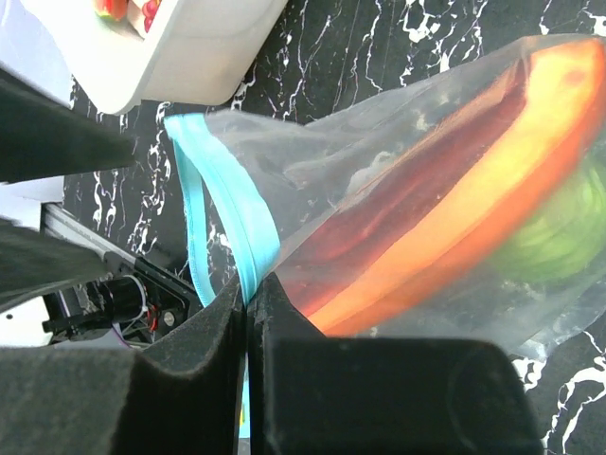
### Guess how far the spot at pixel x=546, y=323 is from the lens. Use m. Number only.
0.31

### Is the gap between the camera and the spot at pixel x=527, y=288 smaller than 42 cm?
yes

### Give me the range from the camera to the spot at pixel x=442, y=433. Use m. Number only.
0.03

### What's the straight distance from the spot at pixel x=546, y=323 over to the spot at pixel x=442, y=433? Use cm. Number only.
33

